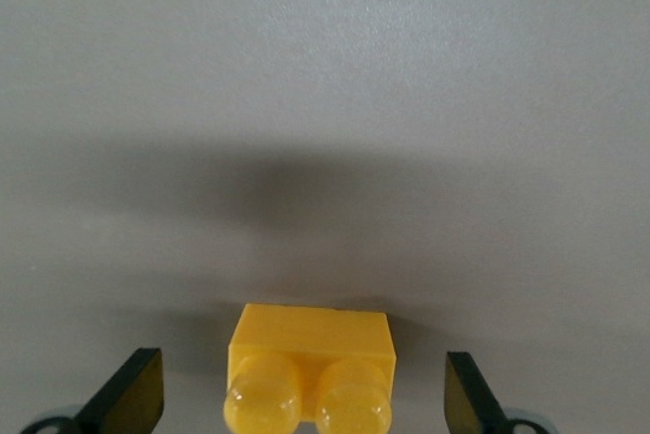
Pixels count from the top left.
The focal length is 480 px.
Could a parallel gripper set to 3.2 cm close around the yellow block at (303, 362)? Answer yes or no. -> no
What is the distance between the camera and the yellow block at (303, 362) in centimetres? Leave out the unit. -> 17.7
